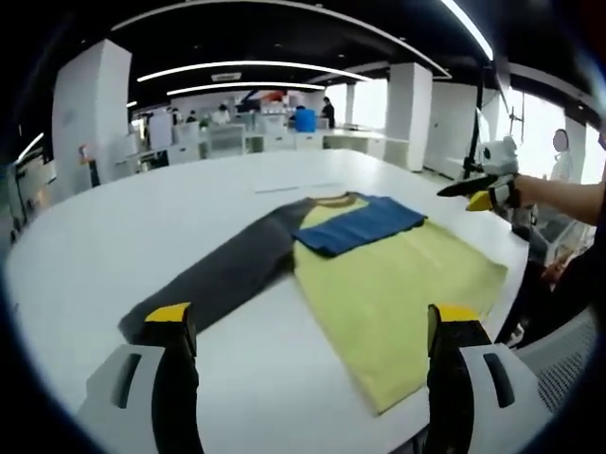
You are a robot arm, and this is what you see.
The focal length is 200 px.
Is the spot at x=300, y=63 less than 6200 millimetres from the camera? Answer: yes
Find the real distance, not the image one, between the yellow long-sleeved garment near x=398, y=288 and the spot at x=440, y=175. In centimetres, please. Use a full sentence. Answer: Taking depth into account, the yellow long-sleeved garment near x=398, y=288 and the spot at x=440, y=175 are 516.8 centimetres apart.
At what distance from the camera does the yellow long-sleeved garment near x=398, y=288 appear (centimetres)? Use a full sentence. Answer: The yellow long-sleeved garment near x=398, y=288 lies at roughly 24.5 centimetres from the camera.
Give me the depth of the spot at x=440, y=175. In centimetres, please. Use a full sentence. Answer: Relative to the camera, the spot at x=440, y=175 sits at a depth of 417.0 centimetres.
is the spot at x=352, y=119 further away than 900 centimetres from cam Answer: no
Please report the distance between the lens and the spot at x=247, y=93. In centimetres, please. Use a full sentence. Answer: Measured from the camera, the spot at x=247, y=93 is 565.1 centimetres away.
